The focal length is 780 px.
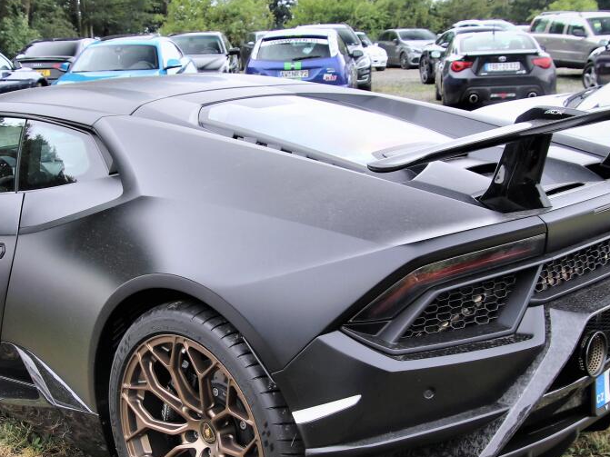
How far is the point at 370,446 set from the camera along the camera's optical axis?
190 cm

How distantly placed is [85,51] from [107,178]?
32.9ft

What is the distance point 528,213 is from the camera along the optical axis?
83.1 inches

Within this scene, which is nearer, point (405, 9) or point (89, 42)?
point (89, 42)

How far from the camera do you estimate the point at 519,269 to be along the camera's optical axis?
6.77ft

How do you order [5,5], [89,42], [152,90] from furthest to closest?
[5,5] → [89,42] → [152,90]

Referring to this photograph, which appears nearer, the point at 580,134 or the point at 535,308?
the point at 535,308

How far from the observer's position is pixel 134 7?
156ft

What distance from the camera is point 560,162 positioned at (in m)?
2.74

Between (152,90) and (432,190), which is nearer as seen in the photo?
(432,190)

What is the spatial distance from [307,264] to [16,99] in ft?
5.78

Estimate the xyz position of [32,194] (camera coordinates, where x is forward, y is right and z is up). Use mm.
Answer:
(2695, -973, 120)

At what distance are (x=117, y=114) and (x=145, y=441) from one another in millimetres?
1119

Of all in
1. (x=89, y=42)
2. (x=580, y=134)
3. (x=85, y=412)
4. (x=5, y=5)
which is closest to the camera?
(x=85, y=412)

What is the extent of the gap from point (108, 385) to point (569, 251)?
1441mm

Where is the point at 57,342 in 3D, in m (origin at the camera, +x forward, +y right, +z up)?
(2.50, -0.82, -0.38)

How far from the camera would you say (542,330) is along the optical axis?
2051mm

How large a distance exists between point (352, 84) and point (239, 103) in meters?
11.8

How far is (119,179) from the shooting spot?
2464 mm

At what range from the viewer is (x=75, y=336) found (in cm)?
244

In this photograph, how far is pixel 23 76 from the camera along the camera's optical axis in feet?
43.7

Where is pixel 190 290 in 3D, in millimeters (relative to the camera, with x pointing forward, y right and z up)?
(2094, -314, -169)

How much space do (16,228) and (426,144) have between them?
1470 mm
